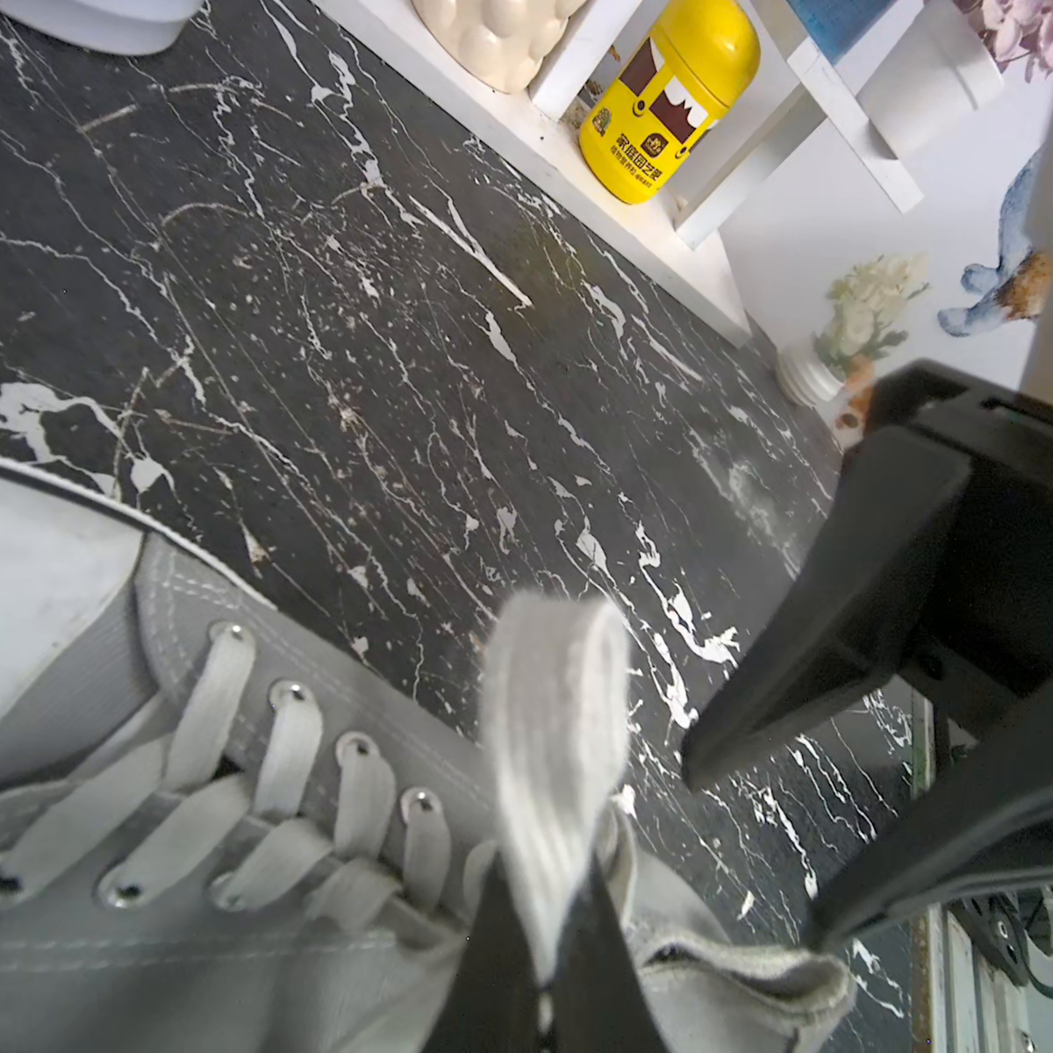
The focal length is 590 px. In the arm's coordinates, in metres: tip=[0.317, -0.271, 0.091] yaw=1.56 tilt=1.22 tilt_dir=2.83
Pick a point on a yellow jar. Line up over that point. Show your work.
Yellow jar: pixel (670, 99)
Going straight down, the gripper lands at: (412, 879)
Gap right in the image ≈ 0.095 m
Gap up in the image ≈ 0.415 m
Image right, in the arm's axes = (cos(yaw), sin(yaw)) = (cos(1.56), sin(1.56)) = (0.011, 1.000)
Image up, in the arm's axes = (-sin(yaw), cos(yaw)) = (-1.000, 0.011)
Move = gap right × image right + gap up × image up = 0.095 × (0.011, 1.000) + 0.415 × (-1.000, 0.011) = (-0.414, 0.100) m
New position = tip + move = (0.317, -0.271) + (-0.414, 0.100) = (-0.097, -0.171) m
Length of the move = √((-0.414)² + 0.100²) = 0.426 m
Lined up already (within 0.02 m)? 0.426 ≥ 0.02, so no
